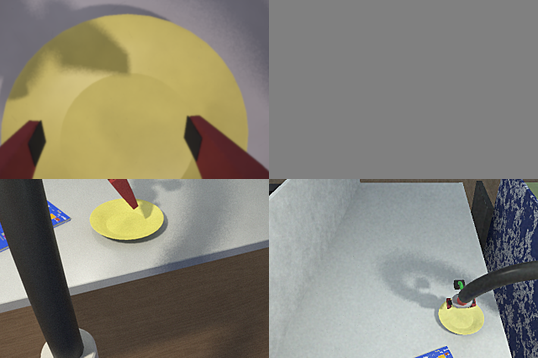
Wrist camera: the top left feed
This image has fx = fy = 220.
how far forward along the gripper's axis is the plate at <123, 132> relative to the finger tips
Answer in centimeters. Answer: Roughly 4.7 centimeters.
